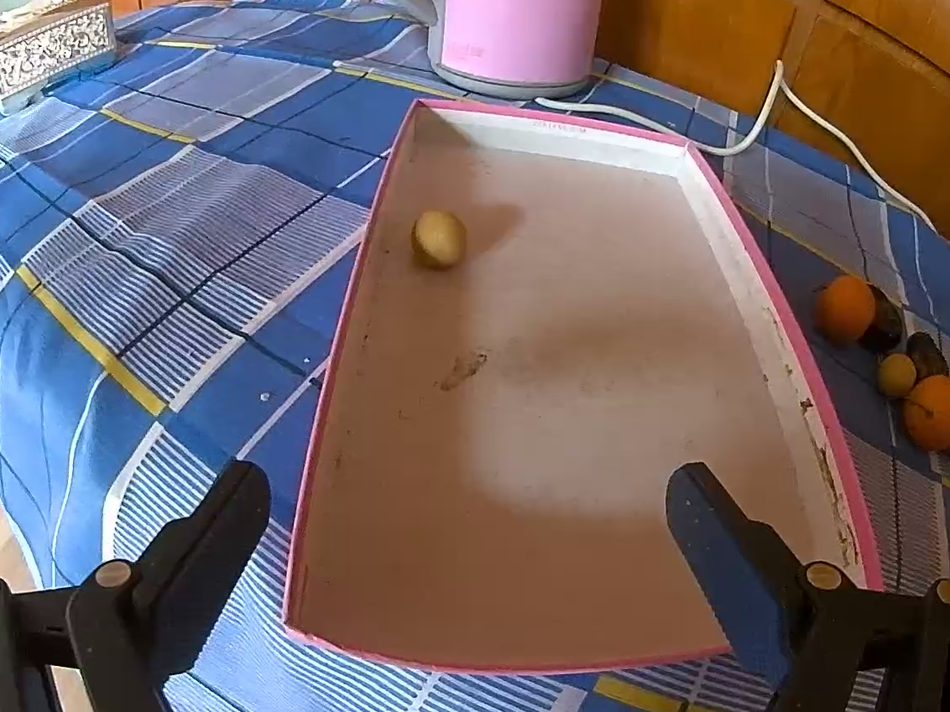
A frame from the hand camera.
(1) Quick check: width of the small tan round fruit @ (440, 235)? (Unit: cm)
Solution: 2.3
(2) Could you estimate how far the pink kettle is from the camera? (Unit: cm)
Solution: 33.7
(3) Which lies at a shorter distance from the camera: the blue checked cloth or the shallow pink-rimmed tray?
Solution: shallow pink-rimmed tray
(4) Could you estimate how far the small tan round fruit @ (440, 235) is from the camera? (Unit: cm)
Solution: 22.0
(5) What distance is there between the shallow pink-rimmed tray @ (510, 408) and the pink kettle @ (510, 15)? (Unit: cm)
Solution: 30.0
